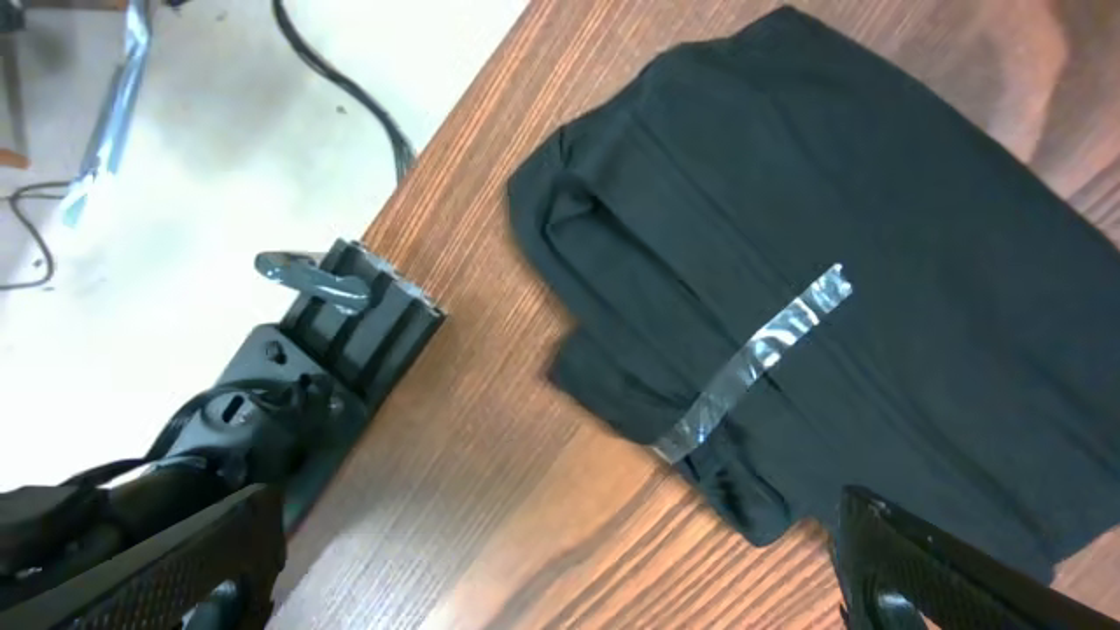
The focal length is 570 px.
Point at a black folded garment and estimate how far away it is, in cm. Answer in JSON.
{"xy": [875, 228], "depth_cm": 22.1}
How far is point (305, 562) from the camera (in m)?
0.295
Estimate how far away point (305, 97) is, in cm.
75.9
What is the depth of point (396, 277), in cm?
26.7
